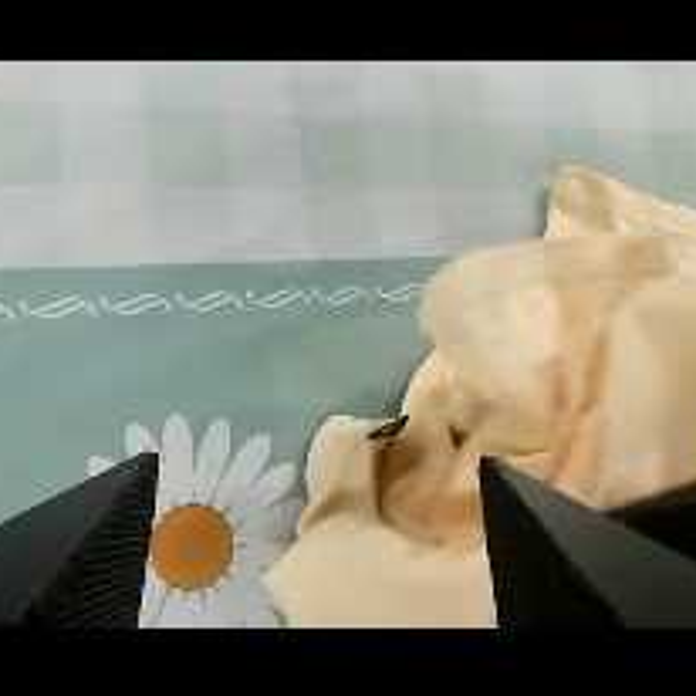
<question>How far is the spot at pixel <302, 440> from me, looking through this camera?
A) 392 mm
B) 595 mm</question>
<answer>A</answer>
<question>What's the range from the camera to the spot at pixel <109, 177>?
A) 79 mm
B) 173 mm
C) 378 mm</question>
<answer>C</answer>
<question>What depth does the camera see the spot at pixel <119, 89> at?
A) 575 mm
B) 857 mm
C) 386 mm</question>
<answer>C</answer>
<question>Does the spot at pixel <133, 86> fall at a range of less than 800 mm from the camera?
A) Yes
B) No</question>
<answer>A</answer>
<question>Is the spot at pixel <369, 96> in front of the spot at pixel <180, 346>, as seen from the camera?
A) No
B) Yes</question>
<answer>A</answer>
